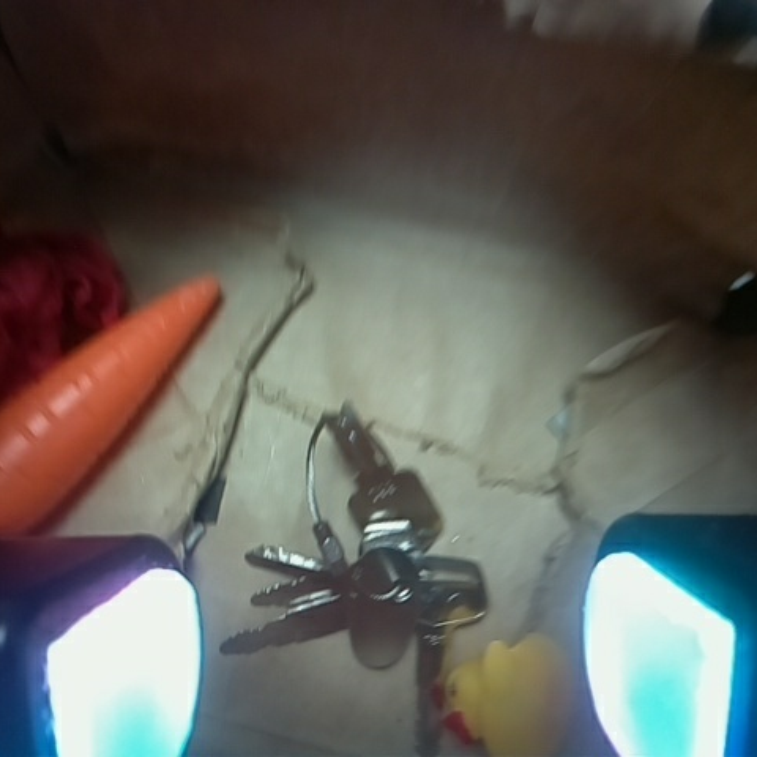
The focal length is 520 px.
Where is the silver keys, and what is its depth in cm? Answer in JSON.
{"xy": [366, 578], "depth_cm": 14.4}
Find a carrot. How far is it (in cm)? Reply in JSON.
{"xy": [74, 420], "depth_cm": 13.6}
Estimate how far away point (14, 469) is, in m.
0.13
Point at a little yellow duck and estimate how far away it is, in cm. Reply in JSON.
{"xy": [510, 701], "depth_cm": 12.5}
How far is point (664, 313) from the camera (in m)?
0.17
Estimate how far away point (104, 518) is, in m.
0.14
